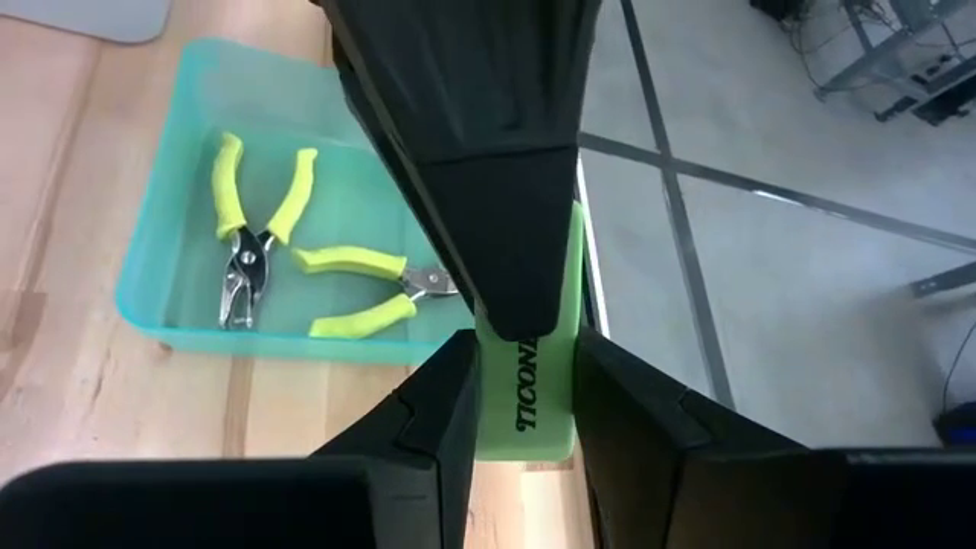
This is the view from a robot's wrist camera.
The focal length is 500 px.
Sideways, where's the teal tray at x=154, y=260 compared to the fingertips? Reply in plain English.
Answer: The lateral move that lines the hand up with the teal tray at x=154, y=260 is 19.1 centimeters to the left.
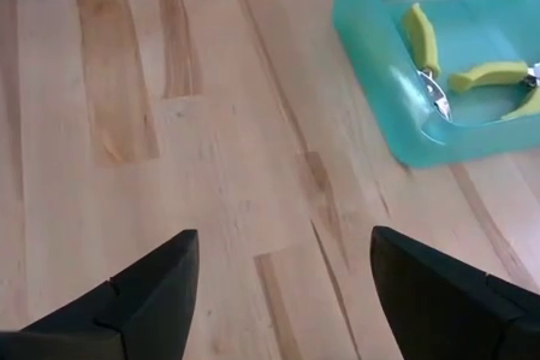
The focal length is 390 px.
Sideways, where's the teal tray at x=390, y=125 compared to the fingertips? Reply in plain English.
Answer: The lateral move that lines the hand up with the teal tray at x=390, y=125 is 8.7 centimeters to the right.
